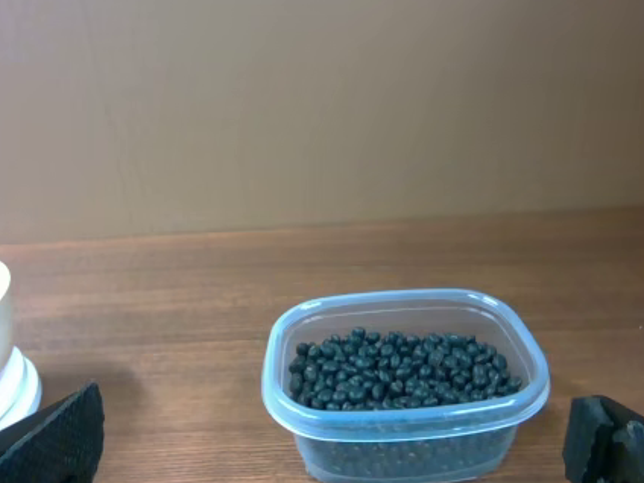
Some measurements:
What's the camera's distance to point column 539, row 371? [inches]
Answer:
10.4
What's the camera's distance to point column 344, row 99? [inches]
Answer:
22.5
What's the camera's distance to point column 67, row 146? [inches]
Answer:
23.3
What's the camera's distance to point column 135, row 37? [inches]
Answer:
21.2
